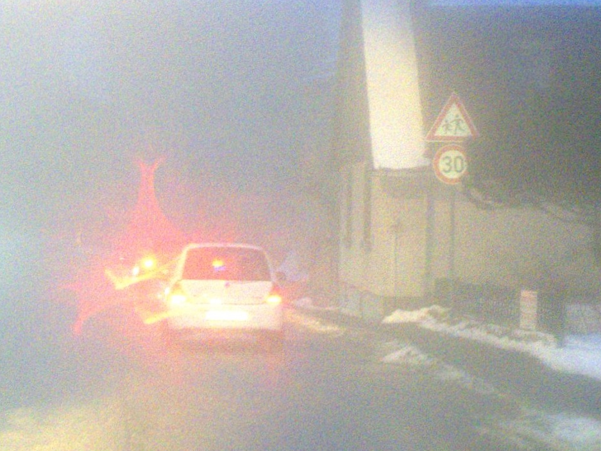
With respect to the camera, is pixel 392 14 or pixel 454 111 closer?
pixel 454 111

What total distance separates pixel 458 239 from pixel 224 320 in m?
5.85

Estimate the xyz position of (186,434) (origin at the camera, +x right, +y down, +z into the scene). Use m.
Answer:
(-0.85, 1.55, 16.36)

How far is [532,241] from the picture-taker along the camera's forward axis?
36.5m

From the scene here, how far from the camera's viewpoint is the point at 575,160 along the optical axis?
29.7m

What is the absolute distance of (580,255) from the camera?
36.5 m

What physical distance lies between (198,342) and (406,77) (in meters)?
10.4

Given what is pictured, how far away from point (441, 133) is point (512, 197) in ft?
5.57

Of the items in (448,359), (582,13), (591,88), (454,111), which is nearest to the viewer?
(448,359)

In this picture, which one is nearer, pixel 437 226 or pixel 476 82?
pixel 476 82

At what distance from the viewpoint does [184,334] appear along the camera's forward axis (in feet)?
93.4

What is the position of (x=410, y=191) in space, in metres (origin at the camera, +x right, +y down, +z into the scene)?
(1.80, -0.55, 36.37)

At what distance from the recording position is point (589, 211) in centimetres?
3166

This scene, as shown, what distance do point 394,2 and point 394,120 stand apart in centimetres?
267

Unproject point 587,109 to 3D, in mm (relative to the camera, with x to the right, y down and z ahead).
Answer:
(3878, -1557, 30021)

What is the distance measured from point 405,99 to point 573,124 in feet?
23.0

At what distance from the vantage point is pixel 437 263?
36.4m

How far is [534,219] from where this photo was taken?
3652 cm

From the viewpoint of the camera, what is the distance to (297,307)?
93.5 ft

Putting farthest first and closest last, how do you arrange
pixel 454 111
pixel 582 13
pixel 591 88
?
pixel 582 13, pixel 454 111, pixel 591 88

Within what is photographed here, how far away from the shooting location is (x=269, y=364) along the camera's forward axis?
28.2 m

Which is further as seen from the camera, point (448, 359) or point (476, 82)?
point (476, 82)

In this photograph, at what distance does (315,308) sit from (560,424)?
1023 centimetres
